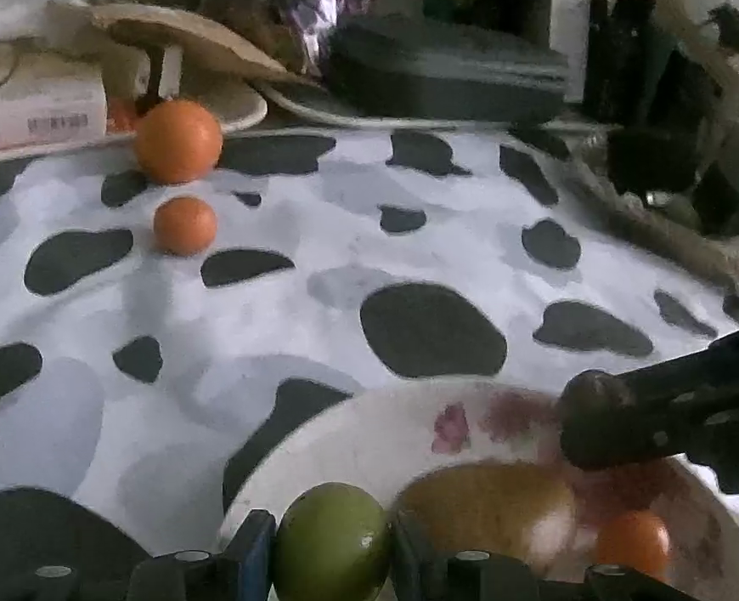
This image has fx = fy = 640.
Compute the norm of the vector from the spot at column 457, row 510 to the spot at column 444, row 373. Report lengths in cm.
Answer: 11.1 centimetres.
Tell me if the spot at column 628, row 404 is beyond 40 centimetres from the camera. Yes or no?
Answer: No.
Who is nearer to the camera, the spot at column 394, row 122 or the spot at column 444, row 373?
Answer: The spot at column 444, row 373.
